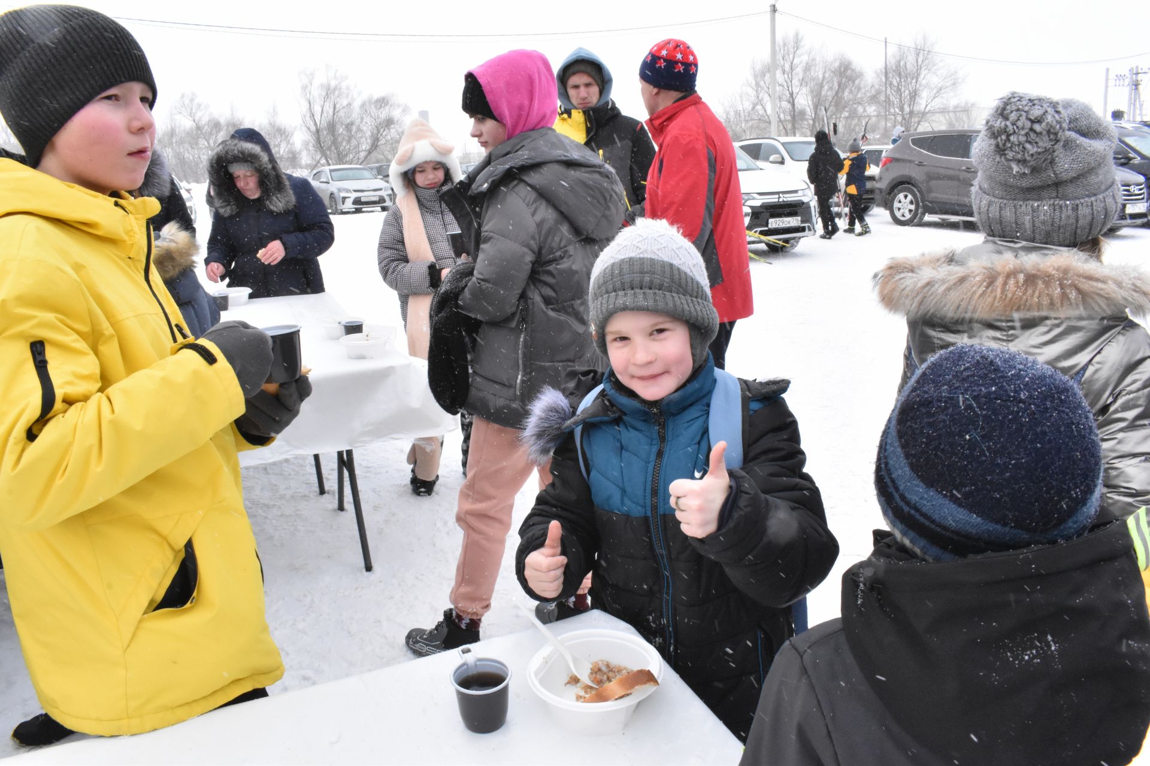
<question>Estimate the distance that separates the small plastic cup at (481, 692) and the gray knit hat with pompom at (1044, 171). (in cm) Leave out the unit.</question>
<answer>102.9</answer>
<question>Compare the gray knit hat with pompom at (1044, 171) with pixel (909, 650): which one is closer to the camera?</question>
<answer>pixel (909, 650)</answer>
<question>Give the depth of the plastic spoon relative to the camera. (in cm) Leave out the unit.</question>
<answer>103.3</answer>
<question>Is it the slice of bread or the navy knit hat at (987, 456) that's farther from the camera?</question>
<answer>slice of bread</answer>
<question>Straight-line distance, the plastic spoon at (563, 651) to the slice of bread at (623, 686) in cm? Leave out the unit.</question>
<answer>10.9</answer>
